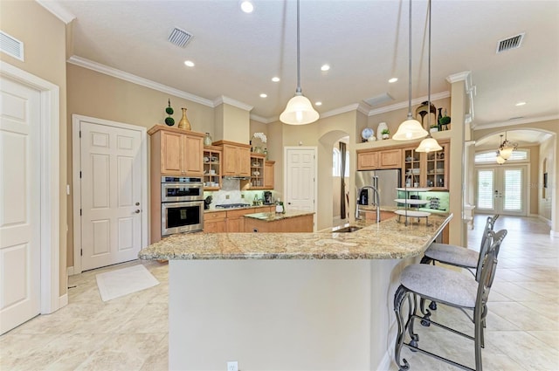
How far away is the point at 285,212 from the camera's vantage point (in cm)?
420

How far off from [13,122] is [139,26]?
1673 millimetres

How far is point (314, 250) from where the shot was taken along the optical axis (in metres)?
1.20

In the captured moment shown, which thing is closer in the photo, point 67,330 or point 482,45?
point 67,330

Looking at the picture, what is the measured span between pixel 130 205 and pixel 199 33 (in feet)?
9.74

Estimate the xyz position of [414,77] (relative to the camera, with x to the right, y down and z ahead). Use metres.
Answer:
(2.34, -1.88, 3.84)

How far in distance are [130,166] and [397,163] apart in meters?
5.22

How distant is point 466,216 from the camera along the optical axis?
229 inches

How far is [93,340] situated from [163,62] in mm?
3618

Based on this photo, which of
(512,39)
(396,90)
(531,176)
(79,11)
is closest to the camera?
(79,11)

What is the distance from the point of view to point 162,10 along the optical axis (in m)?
2.44

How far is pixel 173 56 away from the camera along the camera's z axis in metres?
3.29

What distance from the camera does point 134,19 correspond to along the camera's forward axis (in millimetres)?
2570

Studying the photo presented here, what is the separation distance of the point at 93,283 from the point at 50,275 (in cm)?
82

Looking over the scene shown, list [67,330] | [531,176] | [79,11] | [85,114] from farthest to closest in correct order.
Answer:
[531,176], [85,114], [79,11], [67,330]

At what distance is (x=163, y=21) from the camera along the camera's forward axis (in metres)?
2.60

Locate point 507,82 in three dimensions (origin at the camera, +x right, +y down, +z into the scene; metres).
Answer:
(4.16, -1.88, 4.02)

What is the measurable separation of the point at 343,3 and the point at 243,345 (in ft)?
10.5

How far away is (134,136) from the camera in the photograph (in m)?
3.90

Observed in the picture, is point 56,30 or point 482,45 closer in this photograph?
point 56,30

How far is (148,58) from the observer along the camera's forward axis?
11.0ft

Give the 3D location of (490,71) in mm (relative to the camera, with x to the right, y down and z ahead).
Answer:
(3479, -1887, 3645)

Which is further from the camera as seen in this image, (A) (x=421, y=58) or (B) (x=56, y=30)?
(A) (x=421, y=58)
